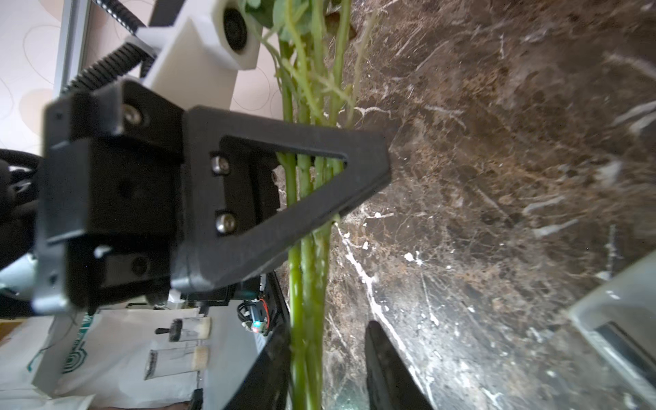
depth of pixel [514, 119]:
19 cm.
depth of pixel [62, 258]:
6 cm.
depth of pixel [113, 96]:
7 cm.
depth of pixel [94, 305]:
7 cm.
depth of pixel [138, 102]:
8 cm.
